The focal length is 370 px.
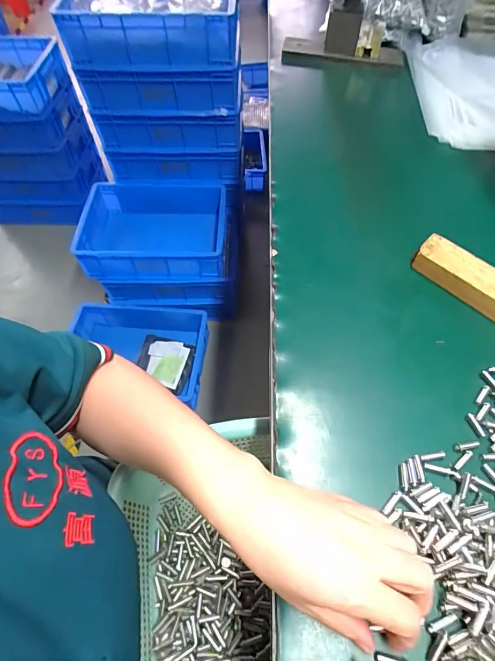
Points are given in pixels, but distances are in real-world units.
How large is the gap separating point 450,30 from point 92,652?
954 millimetres

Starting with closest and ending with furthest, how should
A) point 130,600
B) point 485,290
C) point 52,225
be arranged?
point 130,600, point 485,290, point 52,225

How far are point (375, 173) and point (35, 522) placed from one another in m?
0.577

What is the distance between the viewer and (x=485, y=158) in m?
0.528

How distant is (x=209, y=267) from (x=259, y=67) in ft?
5.056

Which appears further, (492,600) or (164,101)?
(164,101)

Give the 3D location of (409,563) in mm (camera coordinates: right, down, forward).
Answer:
(99, 142, 214)

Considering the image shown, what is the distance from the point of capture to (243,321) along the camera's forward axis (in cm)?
136.5

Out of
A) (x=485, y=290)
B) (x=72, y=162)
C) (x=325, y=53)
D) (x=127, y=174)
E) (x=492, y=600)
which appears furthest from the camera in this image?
(x=72, y=162)

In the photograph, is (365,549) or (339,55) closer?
(365,549)

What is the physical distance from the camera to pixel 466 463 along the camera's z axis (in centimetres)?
28.9

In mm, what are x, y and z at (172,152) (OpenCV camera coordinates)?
(-215, -514, 1129)

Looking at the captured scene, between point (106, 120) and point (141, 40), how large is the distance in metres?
0.223

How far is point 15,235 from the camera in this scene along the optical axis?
1.610 metres

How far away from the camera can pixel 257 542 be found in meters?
0.216

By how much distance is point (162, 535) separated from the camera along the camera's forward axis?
0.392 m

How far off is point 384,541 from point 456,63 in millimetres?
832

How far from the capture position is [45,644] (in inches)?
6.57

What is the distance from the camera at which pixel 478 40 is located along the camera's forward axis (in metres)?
0.694

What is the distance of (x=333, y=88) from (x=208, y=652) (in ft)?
2.628

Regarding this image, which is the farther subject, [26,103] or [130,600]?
[26,103]

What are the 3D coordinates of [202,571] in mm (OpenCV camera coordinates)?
(-44, 243, 365)

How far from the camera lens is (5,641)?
15.7 cm
